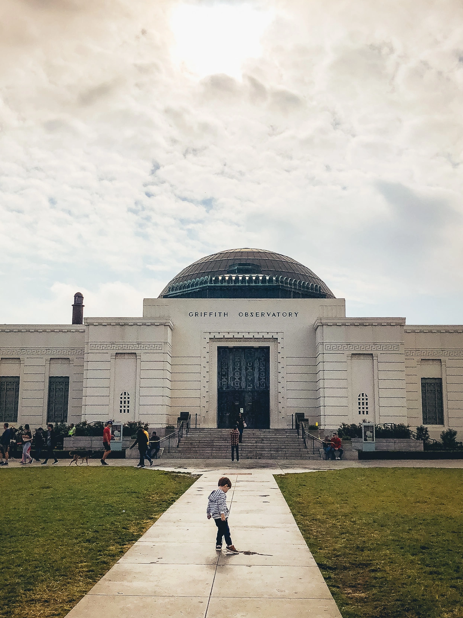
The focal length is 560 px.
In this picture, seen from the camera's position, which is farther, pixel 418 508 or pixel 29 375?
pixel 29 375

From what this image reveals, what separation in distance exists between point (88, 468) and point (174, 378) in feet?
41.9

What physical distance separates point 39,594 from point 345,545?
16.6ft

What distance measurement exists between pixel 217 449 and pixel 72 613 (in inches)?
871

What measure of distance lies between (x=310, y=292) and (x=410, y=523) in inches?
1165

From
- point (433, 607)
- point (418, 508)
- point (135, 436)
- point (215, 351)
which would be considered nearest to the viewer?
point (433, 607)

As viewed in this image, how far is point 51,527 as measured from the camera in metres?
10.6

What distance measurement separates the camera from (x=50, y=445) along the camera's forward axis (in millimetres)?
25028

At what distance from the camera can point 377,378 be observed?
31964 millimetres

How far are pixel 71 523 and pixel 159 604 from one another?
5.01 metres

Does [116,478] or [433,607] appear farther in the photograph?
[116,478]

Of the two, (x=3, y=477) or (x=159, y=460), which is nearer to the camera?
(x=3, y=477)

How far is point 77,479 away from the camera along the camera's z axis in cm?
1795

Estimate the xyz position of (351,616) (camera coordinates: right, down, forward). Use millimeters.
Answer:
(1362, 3501, 6265)

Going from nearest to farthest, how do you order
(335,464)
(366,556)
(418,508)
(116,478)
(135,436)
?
1. (366,556)
2. (418,508)
3. (116,478)
4. (335,464)
5. (135,436)

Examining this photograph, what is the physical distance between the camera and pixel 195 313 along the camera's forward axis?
115 ft

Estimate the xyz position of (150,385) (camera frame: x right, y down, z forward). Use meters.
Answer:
(-4.63, 4.40, 32.15)

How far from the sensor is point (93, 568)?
8.14 m

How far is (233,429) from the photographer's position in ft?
80.1

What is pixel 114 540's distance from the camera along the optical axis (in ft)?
32.3

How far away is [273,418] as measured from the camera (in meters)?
33.7

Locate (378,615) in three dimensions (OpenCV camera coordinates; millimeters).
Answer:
(1675, 3506, 6274)

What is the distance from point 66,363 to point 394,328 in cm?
2013
